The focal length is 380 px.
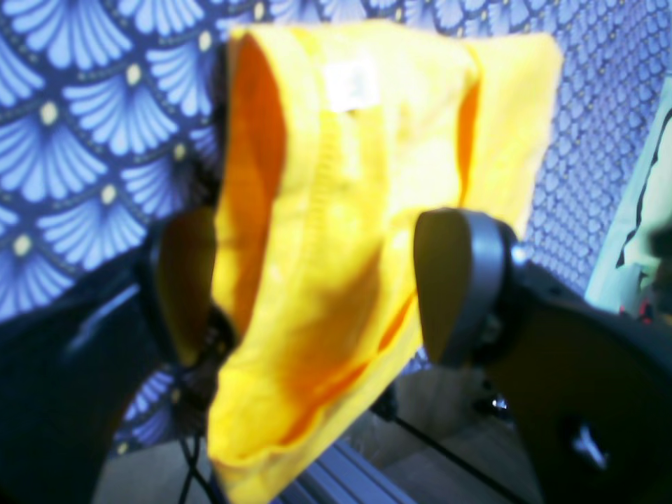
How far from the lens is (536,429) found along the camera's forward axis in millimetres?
75

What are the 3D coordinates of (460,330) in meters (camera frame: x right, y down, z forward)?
(0.027, 0.017, 0.084)

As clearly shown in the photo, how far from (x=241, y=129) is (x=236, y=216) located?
0.032 m

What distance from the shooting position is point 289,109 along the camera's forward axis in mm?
123

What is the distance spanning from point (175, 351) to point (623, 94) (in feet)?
2.149

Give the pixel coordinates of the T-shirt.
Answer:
(346, 210)

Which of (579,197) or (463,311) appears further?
(579,197)

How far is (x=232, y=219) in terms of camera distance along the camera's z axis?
14.7cm

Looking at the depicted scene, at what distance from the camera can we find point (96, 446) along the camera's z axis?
0.068m

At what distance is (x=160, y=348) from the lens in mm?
85

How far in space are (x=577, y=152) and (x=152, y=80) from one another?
0.471 meters

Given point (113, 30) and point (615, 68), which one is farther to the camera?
point (615, 68)

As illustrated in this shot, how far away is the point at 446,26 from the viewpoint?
0.736 ft

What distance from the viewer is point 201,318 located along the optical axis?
9.8 centimetres

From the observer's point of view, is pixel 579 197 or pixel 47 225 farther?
pixel 579 197

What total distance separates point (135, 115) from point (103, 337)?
0.086 meters

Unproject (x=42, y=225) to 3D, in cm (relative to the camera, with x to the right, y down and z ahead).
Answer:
(-9.0, -0.8, 11.2)

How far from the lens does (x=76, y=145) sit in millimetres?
114
